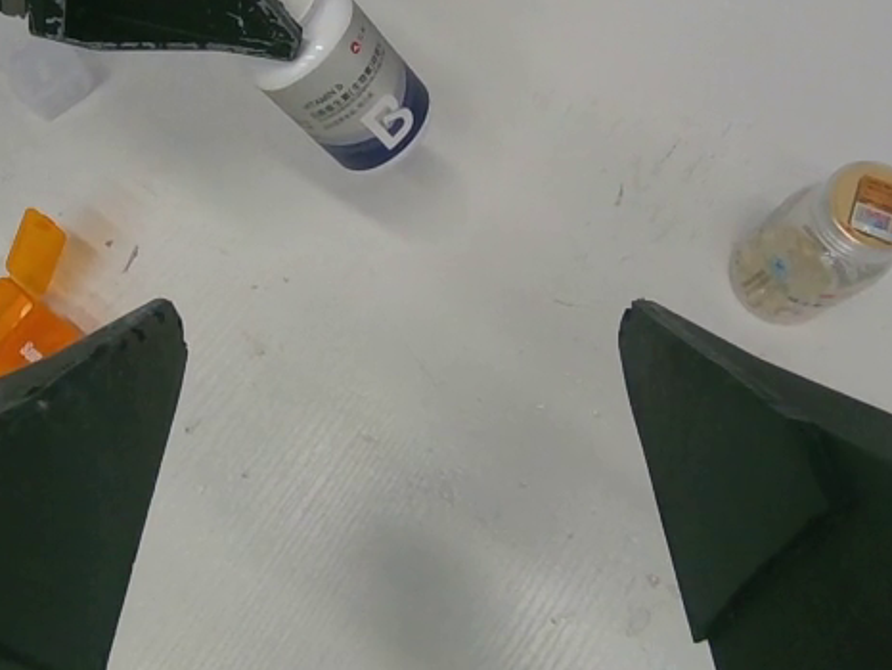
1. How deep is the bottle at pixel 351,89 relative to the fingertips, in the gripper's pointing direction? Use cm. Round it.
14
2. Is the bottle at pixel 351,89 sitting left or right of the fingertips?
left
